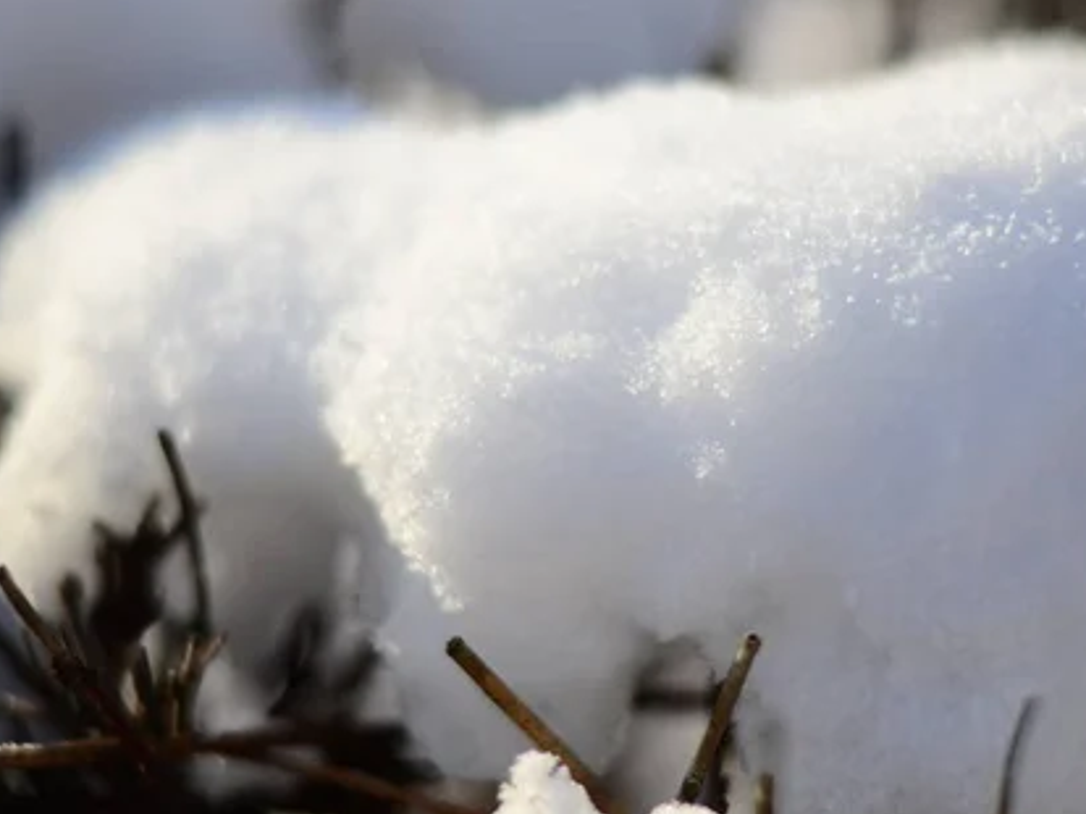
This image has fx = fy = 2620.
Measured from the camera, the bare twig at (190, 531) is 23 centimeters away.
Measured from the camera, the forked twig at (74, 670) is 22 centimeters away.
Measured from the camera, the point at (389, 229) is 25 centimeters away.
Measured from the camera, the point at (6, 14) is 31 centimeters away.
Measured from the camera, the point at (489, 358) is 22 centimeters away.
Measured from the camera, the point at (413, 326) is 23 centimeters away.
